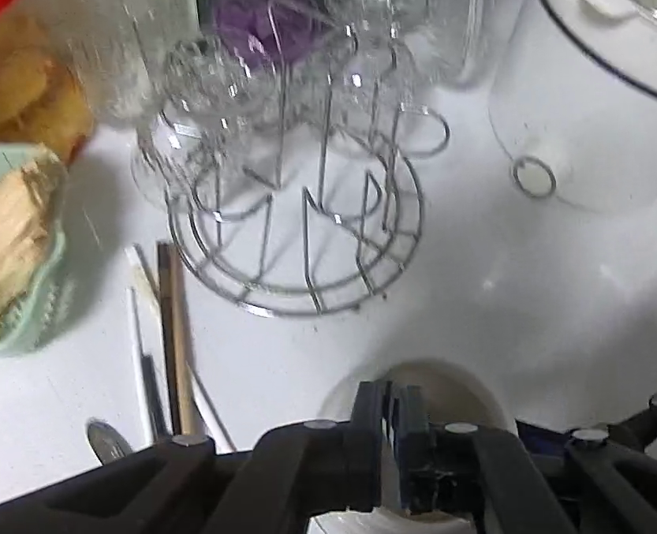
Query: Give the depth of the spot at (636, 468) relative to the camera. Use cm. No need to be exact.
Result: About 8 cm.
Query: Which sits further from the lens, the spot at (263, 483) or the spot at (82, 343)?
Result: The spot at (82, 343) lies farther out.
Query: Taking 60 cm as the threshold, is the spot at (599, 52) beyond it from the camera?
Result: Nope
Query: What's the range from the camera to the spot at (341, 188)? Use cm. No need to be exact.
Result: 40 cm, roughly.
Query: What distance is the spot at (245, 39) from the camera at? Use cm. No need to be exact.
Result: The depth is 28 cm.
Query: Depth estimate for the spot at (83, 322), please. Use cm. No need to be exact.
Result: It's 34 cm away.
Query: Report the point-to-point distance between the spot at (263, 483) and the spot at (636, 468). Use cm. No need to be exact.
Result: They're about 6 cm apart.
